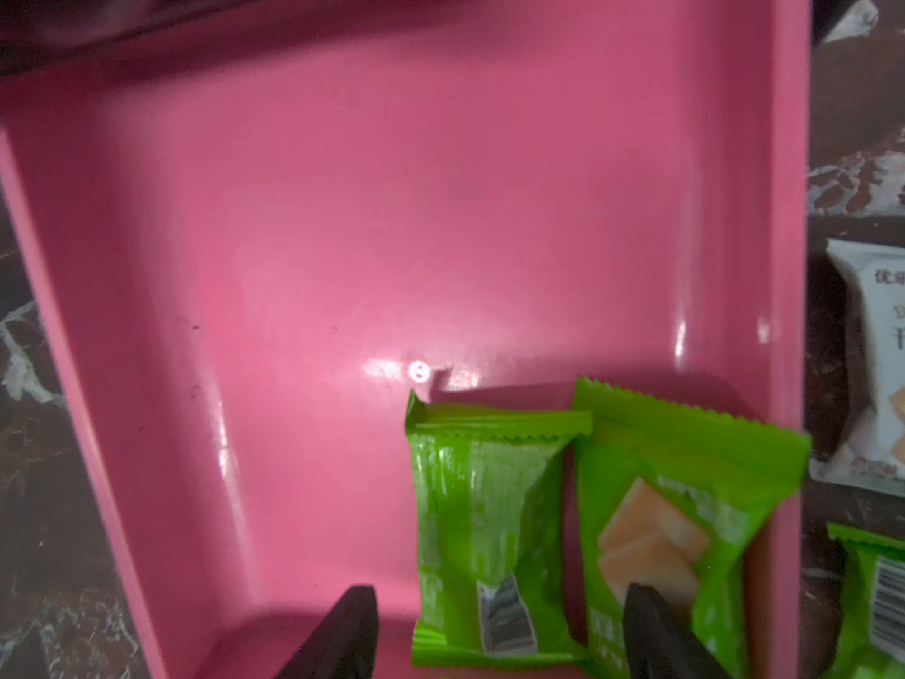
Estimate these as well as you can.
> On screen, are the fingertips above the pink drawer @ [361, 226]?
No
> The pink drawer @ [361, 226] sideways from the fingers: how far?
3.9 cm left
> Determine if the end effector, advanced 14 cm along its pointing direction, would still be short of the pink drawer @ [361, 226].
No
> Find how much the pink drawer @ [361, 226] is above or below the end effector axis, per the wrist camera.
6.8 cm up
